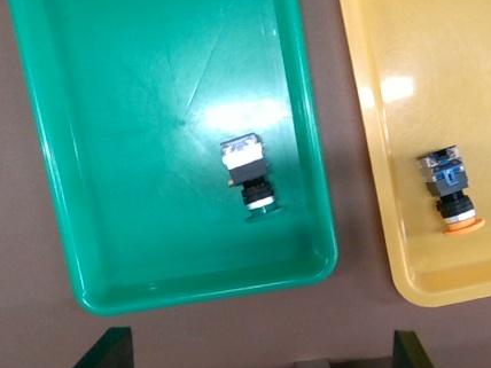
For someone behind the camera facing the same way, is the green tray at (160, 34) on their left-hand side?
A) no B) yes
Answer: B
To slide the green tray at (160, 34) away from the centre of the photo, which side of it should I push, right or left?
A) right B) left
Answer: A
